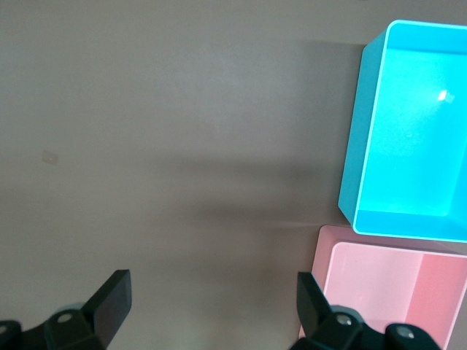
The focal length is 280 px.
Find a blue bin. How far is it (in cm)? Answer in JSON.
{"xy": [404, 186], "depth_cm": 54.0}
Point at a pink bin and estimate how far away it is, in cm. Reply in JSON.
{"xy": [395, 280], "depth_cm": 58.3}
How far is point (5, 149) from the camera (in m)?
0.53
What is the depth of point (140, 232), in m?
0.57
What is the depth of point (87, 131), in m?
0.52
